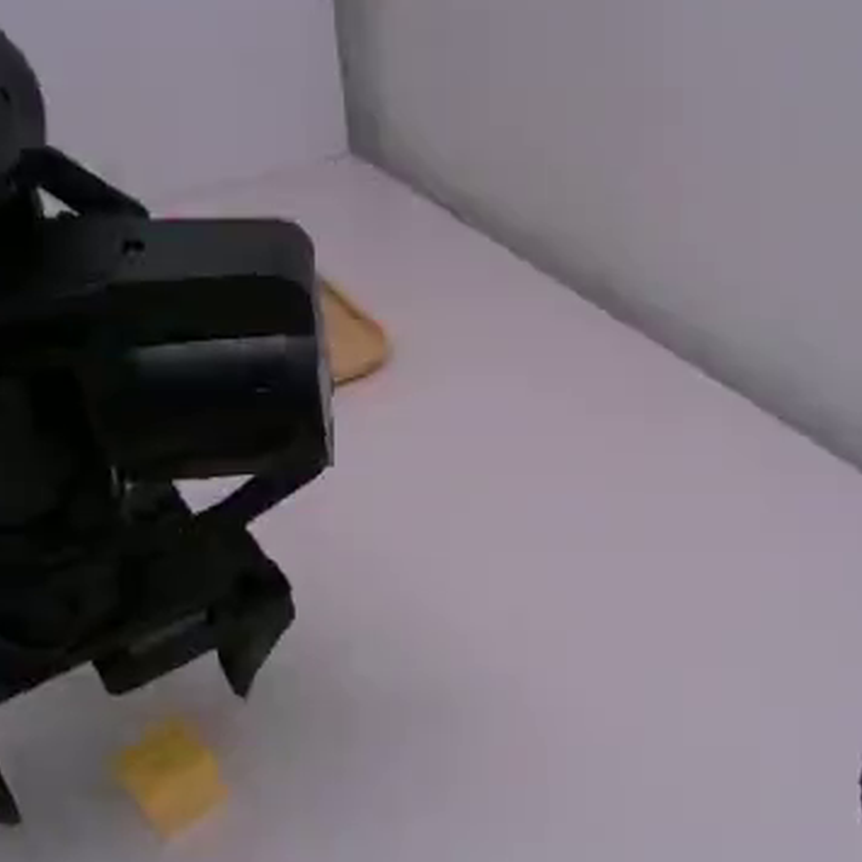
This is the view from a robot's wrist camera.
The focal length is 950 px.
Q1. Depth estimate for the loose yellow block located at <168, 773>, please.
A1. The camera is 37.0 cm from the loose yellow block located at <168, 773>.

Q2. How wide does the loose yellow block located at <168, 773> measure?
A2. About 3.3 cm, judging by the image.

